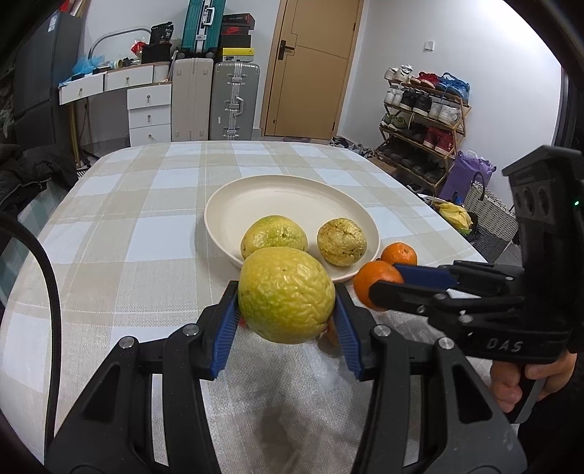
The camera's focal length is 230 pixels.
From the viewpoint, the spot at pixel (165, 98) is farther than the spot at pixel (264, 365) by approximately 1.243 meters.
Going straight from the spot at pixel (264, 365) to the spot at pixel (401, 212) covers 0.396 meters.
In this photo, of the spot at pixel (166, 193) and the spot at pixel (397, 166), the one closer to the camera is the spot at pixel (166, 193).
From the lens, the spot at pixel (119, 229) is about 0.247 meters away.
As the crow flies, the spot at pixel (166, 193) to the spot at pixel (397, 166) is 1.951 meters.
